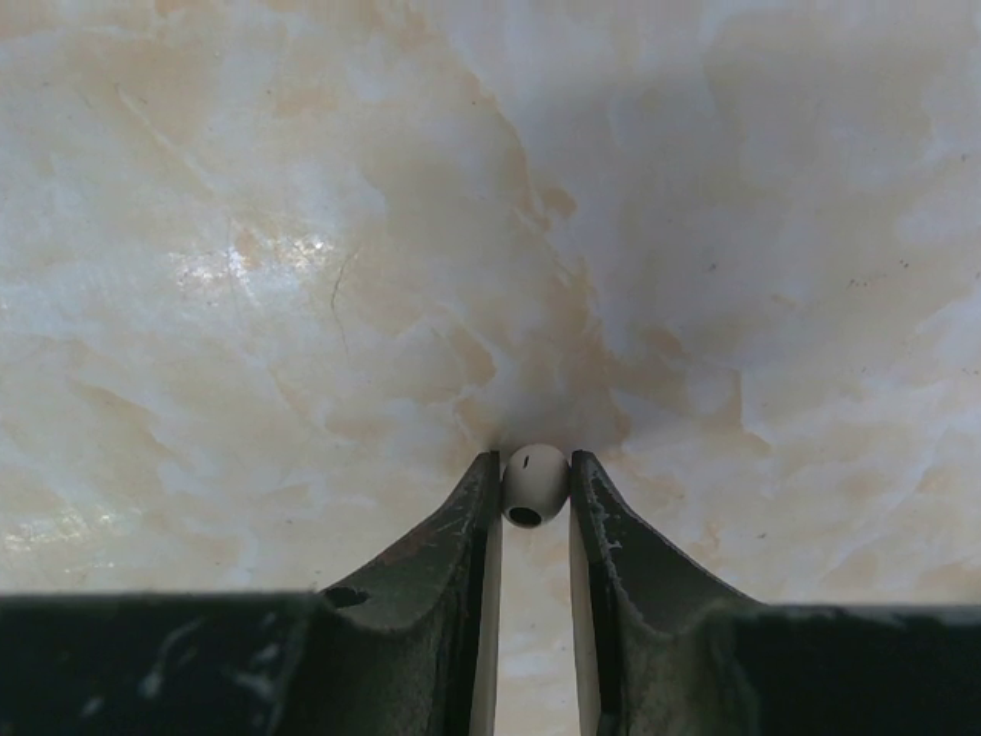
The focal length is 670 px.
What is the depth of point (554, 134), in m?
0.110
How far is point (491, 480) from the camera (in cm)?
12.3
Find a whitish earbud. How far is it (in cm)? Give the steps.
Pixel: (535, 471)
Edges: (535, 445), (535, 526)
Apparent size = 526 − 445 = 81 px
Real size ≈ 1.7 cm
Distance from the camera = focal length × real size ÷ apparent size = 670 × 1.7 ÷ 81 = 14.1 cm
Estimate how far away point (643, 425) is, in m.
0.150
